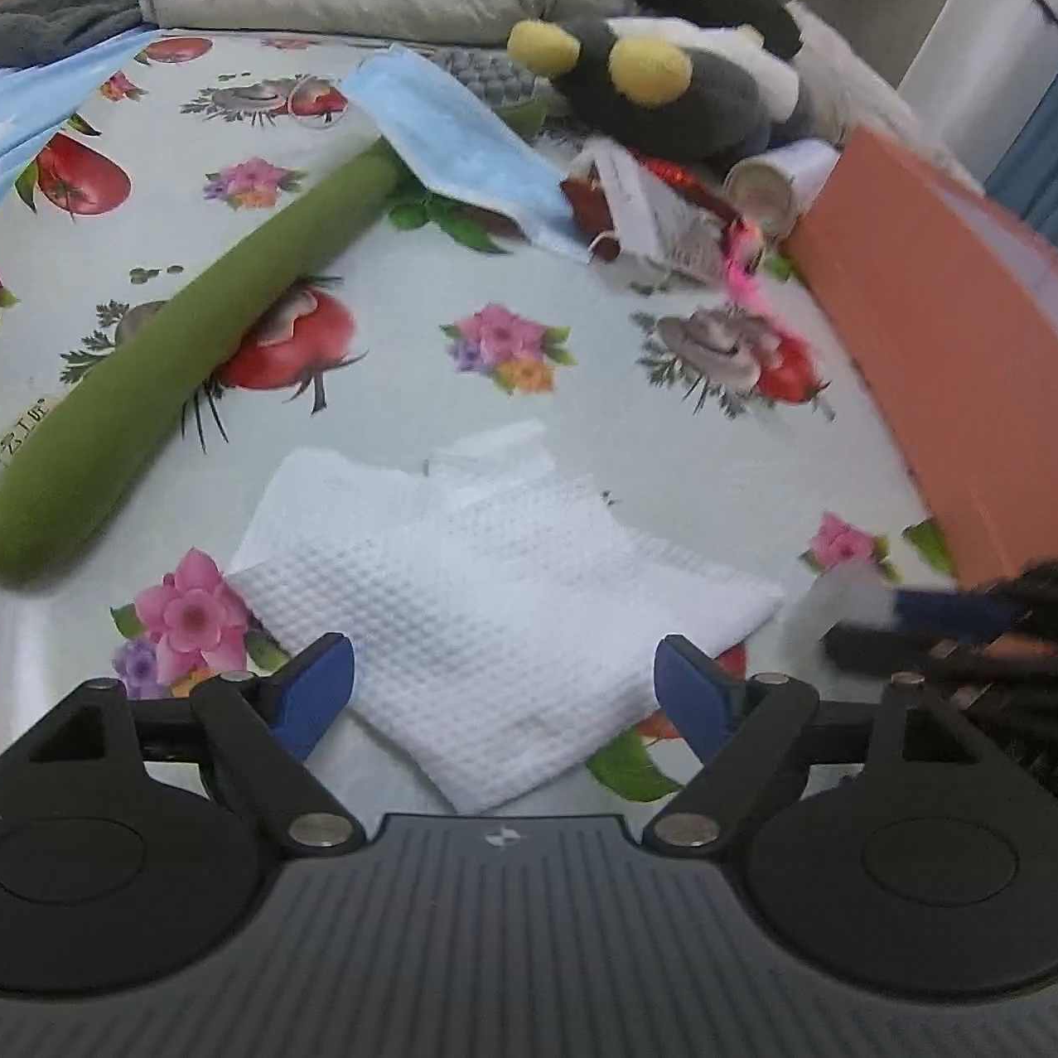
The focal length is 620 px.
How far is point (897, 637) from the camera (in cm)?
16.7
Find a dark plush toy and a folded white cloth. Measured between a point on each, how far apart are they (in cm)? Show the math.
Dark plush toy: pixel (673, 89), depth ≈ 33.9 cm
Folded white cloth: pixel (481, 592), depth ≈ 18.6 cm
Difference across the image ≈ 32.8 cm
Depth difference = 33.9 - 18.6 = 15.3 cm
Total distance = √(difference across the image² + depth difference²) = √(32.8² + 15.3²) = 36.2 cm
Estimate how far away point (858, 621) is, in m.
0.187
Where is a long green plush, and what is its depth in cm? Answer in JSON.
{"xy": [191, 346], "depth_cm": 20.0}
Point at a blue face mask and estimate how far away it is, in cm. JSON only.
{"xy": [467, 147], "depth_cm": 33.0}
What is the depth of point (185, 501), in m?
0.190
